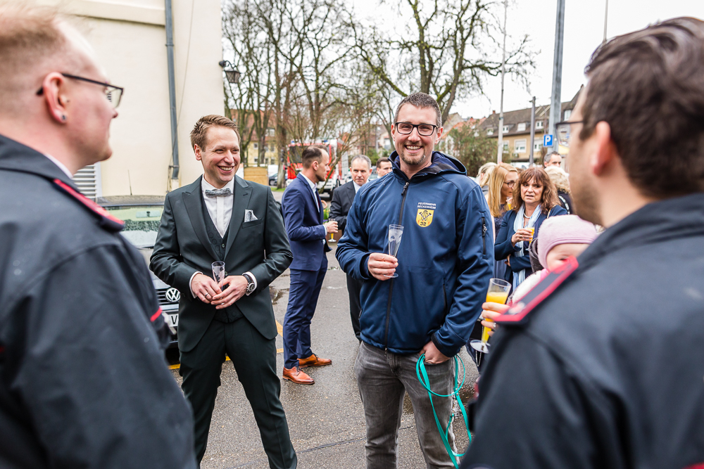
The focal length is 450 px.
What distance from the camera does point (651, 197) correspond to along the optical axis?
796 millimetres

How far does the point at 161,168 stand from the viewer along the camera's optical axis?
1015 cm

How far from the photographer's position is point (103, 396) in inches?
36.2

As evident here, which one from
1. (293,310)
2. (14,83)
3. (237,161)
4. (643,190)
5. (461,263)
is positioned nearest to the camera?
(643,190)

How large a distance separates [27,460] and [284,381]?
11.3ft

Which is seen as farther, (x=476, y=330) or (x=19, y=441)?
(x=476, y=330)

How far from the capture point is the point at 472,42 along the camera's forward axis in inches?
741

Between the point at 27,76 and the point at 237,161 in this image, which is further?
the point at 237,161

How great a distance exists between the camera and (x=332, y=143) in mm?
21469

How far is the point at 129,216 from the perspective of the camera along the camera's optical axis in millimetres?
5395

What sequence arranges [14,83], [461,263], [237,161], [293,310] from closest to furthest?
[14,83], [461,263], [237,161], [293,310]

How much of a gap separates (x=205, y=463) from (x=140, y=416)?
2.39 m

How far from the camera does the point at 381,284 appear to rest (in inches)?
95.2

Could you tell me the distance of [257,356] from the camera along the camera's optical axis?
2668 mm

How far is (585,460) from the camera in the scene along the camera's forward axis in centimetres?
68

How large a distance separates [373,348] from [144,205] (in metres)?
4.24

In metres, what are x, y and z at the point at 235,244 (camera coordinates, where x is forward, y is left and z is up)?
(2.74, 0.71, -0.06)

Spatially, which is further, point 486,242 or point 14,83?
point 486,242

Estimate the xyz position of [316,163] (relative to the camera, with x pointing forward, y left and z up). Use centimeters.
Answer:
(484, 38, 77)

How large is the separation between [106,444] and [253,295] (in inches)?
71.3

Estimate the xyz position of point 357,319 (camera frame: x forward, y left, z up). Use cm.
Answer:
(475, -6, -90)

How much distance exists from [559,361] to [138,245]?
508cm

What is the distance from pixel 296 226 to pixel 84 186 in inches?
282
